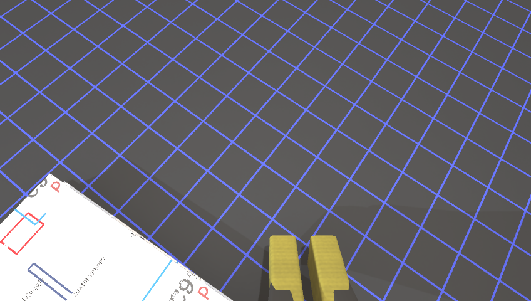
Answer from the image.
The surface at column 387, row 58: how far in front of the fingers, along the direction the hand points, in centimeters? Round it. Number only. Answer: 7
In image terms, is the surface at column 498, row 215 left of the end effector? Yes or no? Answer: No.
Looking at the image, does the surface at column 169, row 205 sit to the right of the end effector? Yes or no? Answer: No.
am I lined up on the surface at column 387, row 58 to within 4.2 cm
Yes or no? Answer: No.
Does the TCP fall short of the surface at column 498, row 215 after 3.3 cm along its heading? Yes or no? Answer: No.
